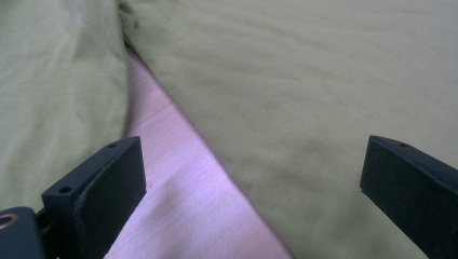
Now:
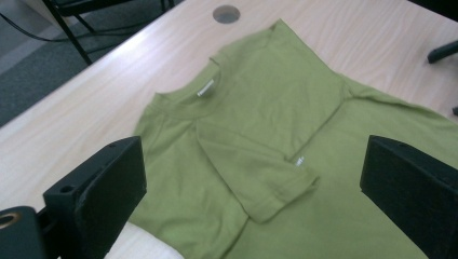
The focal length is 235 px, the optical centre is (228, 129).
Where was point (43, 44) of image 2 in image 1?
out of view
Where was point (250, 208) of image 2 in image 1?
out of view
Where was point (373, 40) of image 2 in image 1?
out of view
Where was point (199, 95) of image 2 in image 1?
out of view
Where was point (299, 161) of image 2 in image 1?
out of view
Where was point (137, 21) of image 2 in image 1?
out of view
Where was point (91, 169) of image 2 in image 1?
on the gripper
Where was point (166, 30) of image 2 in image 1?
out of view
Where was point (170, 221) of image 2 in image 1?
out of view
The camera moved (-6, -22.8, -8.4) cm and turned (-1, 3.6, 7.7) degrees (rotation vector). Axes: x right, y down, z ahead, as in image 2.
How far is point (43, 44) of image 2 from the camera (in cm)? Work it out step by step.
Same point in image 1: out of view, so can't triangulate
Depth by eye ≈ 121.6 cm
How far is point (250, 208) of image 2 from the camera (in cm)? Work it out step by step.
Same point in image 1: out of view, so can't triangulate
Depth by eye ≈ 27.1 cm
